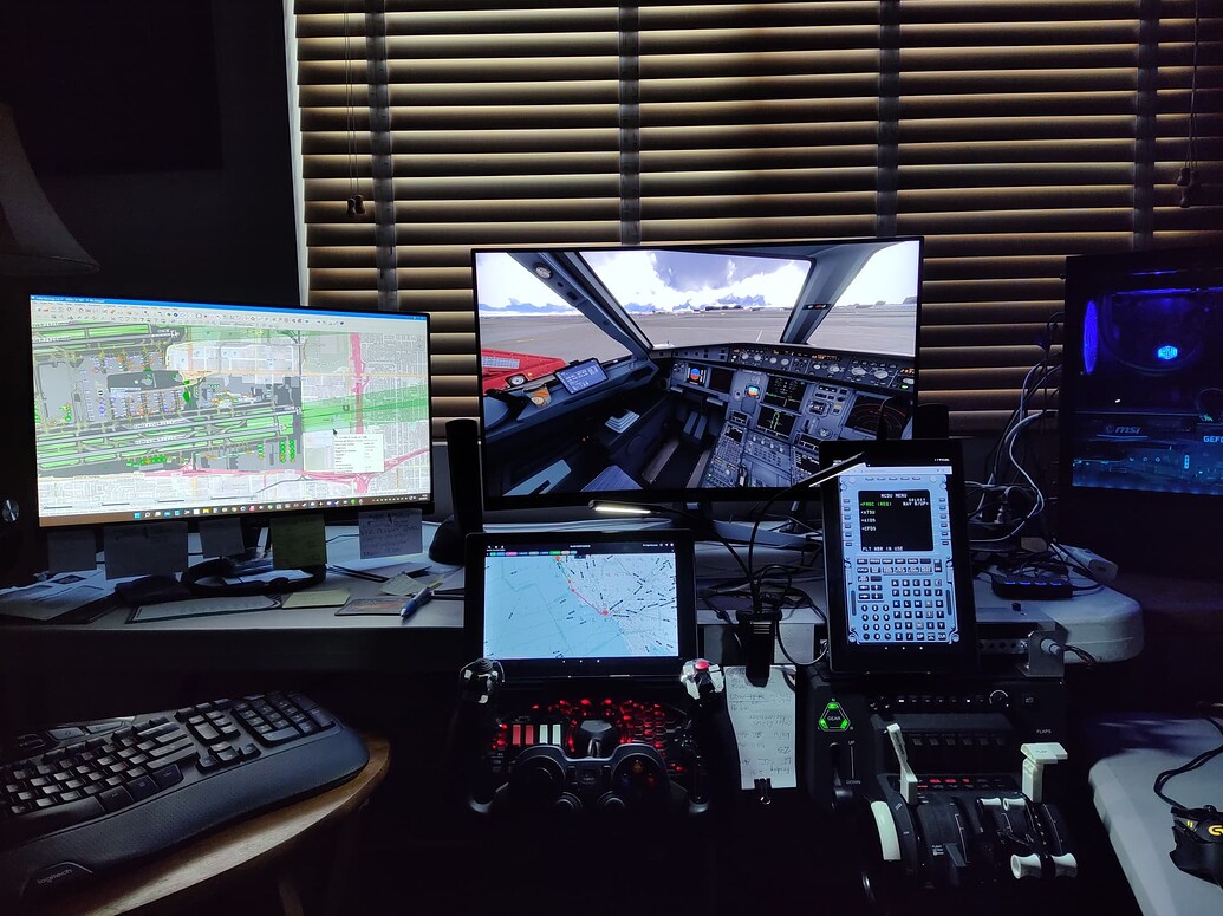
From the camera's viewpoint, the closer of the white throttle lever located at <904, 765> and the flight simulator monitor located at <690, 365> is the white throttle lever.
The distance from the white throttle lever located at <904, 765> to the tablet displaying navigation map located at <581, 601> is 37.7 cm.
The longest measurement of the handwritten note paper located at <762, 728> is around 14.1 cm.
